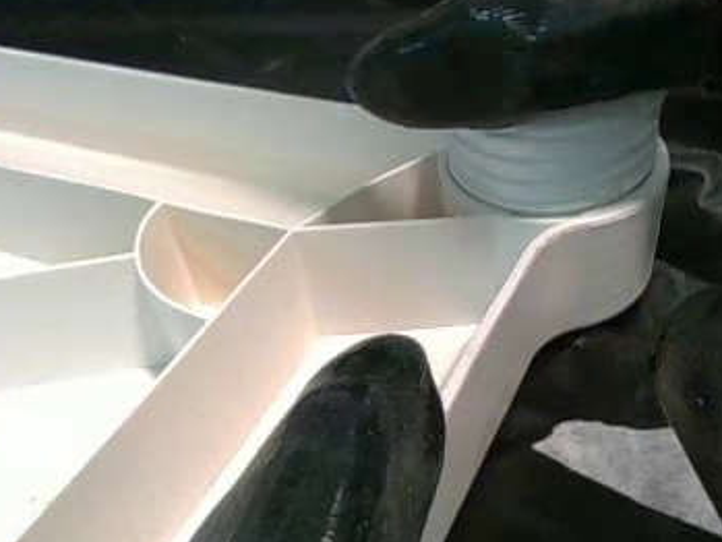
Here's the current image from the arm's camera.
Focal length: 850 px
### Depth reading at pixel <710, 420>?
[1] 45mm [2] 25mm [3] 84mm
3

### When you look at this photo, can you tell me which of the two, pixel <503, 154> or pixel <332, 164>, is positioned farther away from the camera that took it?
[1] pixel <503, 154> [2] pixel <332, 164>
2

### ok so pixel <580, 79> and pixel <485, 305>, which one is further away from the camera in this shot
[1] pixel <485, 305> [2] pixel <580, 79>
1

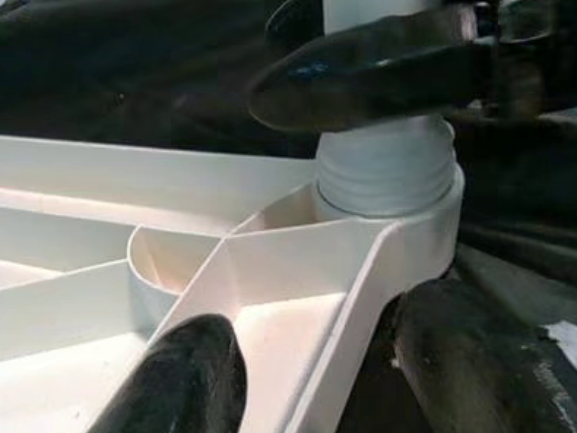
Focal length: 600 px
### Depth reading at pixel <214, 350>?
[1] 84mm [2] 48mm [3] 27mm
1

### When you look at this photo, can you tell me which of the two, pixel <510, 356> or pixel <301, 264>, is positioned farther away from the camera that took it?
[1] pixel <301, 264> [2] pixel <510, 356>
1

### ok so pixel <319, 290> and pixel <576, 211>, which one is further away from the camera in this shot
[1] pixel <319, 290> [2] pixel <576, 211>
2

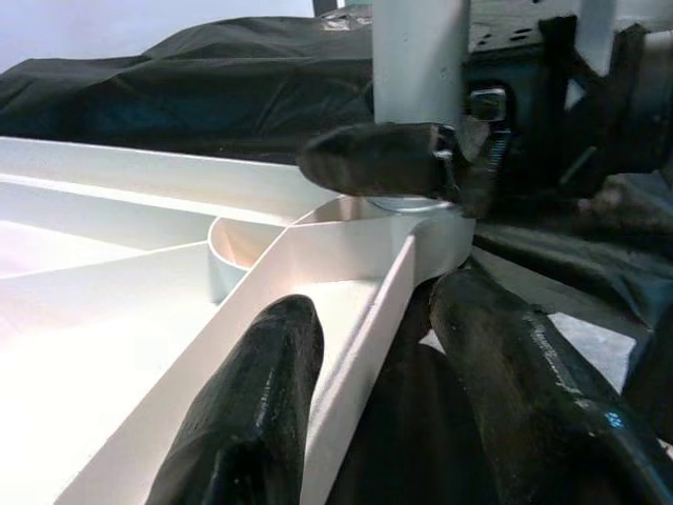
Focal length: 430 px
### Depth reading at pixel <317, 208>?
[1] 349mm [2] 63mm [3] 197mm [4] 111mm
3

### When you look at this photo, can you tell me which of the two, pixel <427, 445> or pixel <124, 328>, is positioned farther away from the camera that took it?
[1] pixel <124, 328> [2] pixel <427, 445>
1

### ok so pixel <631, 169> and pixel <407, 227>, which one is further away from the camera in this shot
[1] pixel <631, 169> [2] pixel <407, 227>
2

